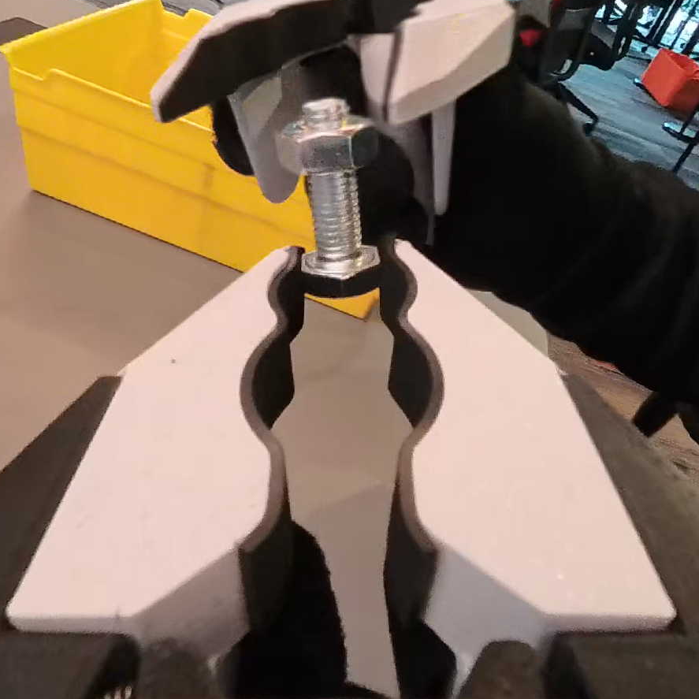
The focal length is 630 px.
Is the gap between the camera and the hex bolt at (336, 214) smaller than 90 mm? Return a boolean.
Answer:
false
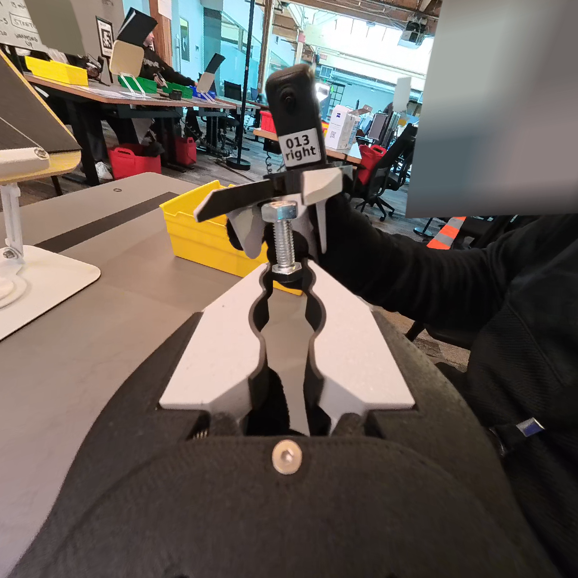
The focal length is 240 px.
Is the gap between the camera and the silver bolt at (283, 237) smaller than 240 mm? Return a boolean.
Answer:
true
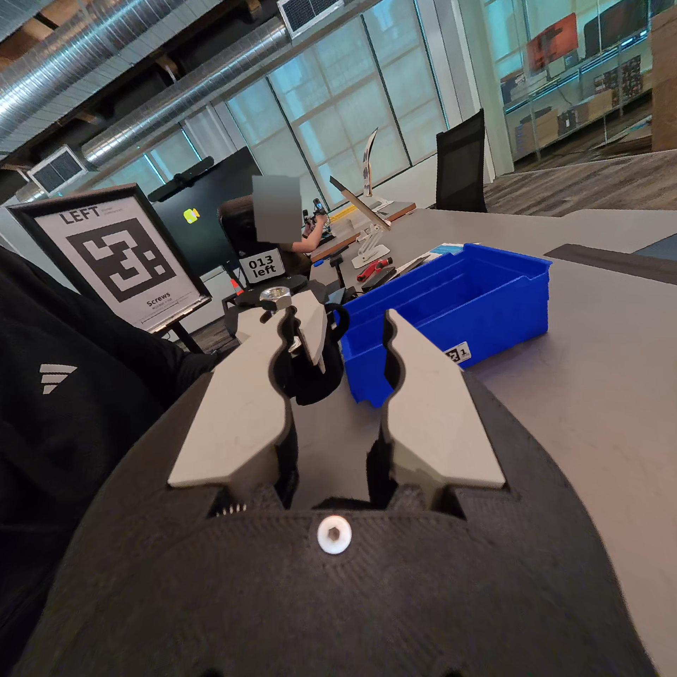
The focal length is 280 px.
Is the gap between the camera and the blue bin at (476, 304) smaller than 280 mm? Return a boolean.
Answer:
false
